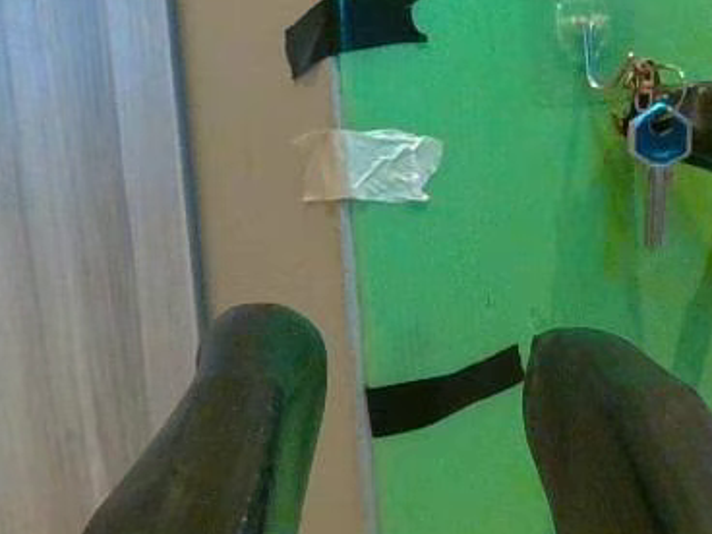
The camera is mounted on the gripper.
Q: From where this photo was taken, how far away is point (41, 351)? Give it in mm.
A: 331 mm
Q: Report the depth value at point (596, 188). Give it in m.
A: 0.245 m
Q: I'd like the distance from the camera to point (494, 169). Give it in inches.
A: 9.0 in
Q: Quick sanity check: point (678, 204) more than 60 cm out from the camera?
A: nope
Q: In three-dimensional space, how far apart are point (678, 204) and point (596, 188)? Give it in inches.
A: 1.4 in
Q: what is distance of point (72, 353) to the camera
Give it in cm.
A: 33.7 cm
